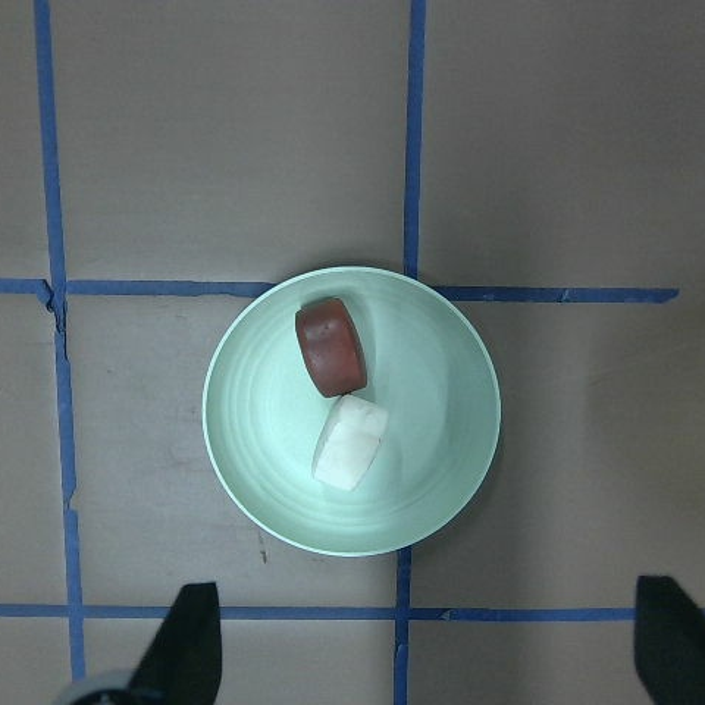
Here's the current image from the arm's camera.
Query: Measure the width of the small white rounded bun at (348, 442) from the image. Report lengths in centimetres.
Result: 3.7
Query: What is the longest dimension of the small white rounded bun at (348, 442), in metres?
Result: 0.060
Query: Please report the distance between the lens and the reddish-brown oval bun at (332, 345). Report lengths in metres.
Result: 0.432
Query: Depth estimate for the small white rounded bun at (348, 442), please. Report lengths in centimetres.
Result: 43.3
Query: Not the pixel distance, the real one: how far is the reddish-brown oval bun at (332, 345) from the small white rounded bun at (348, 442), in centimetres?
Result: 6.2
